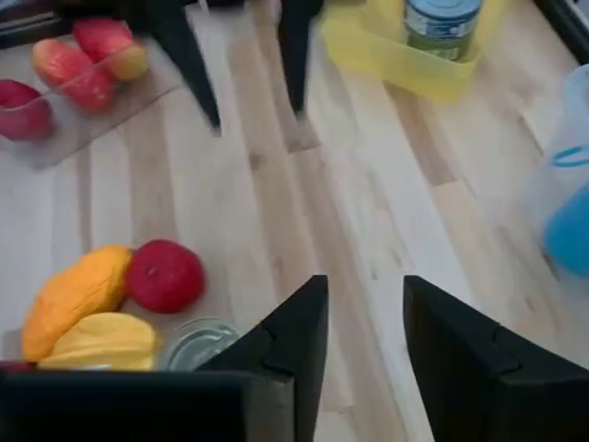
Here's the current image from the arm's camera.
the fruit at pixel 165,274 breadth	2.6 inches
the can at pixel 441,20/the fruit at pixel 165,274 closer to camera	the fruit
